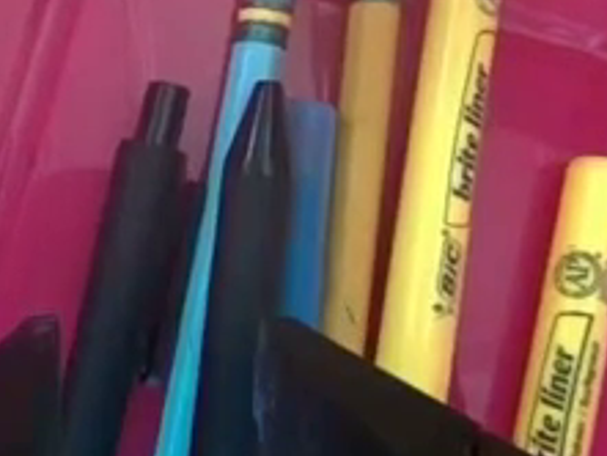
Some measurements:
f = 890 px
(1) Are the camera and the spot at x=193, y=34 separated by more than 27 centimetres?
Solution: No
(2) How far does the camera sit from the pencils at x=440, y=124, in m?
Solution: Approximately 0.132 metres
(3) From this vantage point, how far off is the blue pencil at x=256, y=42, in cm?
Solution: Approximately 13.1 centimetres
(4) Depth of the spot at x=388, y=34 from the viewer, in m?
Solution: Approximately 0.136 metres
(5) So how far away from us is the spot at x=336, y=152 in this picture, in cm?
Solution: Approximately 13.3 centimetres
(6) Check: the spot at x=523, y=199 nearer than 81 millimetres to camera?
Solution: No
